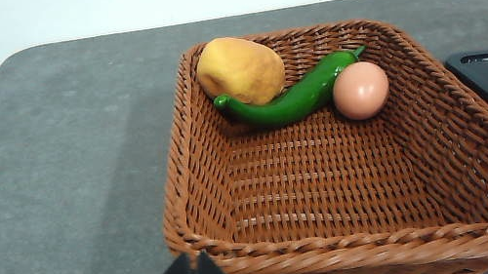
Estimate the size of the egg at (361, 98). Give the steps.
True size ~ 4.9 cm
Edges: (361, 61), (361, 120)
Apparent size = 120 - 61 = 59 px
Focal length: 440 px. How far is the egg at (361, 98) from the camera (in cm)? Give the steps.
Depth = focal length * true size / apparent size = 440 * 4.9 / 59 = 36.5 cm
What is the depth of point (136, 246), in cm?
30.3
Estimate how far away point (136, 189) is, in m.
0.36
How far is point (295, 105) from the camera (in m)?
0.37
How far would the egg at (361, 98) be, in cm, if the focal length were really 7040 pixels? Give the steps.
Depth = focal length * true size / apparent size = 7040 * 4.9 / 59 = 584.7 cm
